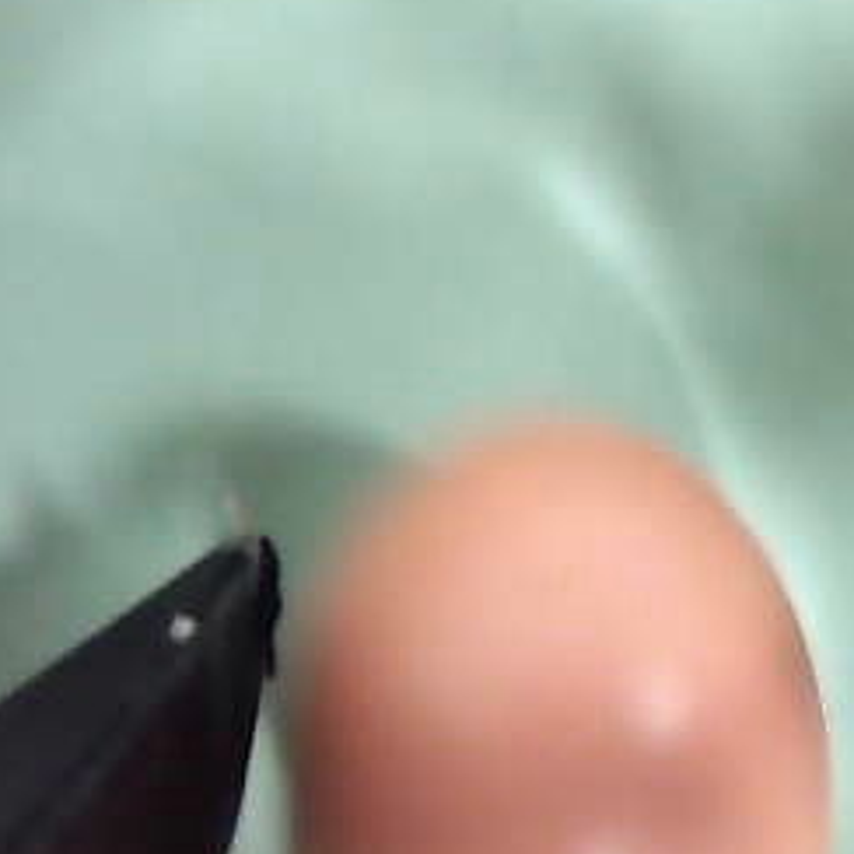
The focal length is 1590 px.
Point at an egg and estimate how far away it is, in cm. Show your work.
Location: (561, 740)
Edges: (288, 731), (824, 731)
Size in the image = 824 − 288 = 536 px
Physical size ≈ 3.8 cm
Distance = focal length × physical size ÷ size in the image = 1590 × 3.8 ÷ 536 = 11.3 cm
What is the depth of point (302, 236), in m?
0.15
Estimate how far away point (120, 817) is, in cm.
9.4
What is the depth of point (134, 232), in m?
0.15
